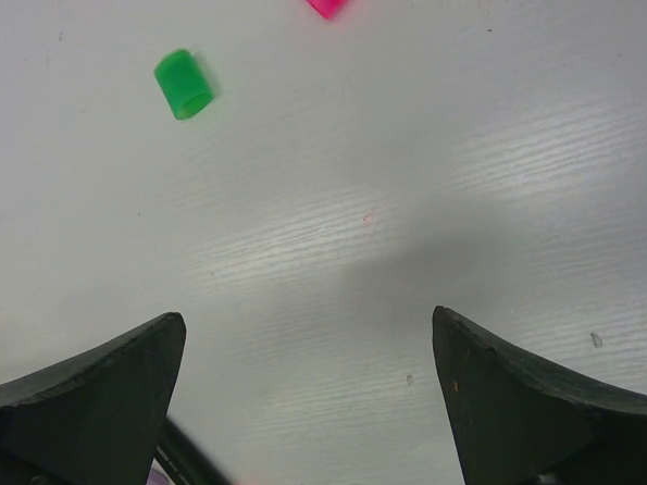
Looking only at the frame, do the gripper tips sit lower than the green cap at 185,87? Yes.
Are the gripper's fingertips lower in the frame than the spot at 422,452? No.
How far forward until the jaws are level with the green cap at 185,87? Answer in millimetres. Around 152 millimetres to go.
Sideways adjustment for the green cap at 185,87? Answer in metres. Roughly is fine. For the green cap at 185,87: 0.07 metres to the left.
